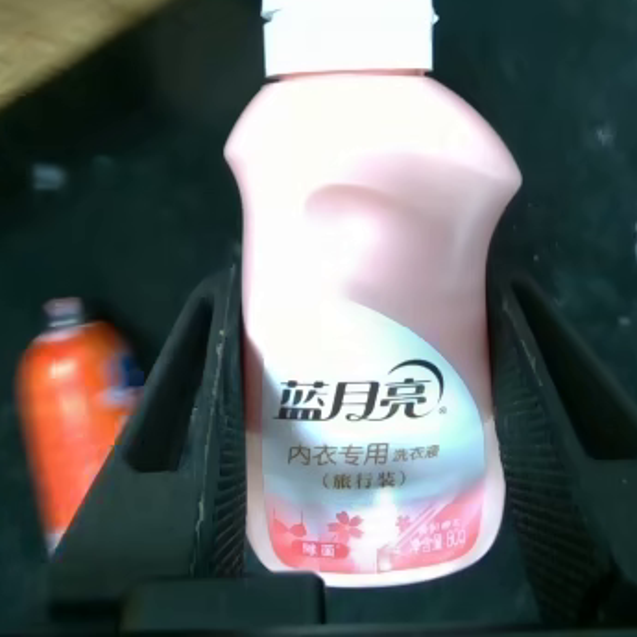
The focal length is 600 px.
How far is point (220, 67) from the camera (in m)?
0.164
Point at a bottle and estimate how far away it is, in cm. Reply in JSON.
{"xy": [377, 168], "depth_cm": 9.1}
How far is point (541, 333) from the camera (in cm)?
9.8
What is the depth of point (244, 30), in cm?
16.3
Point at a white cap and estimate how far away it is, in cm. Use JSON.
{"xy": [351, 19], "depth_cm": 9.3}
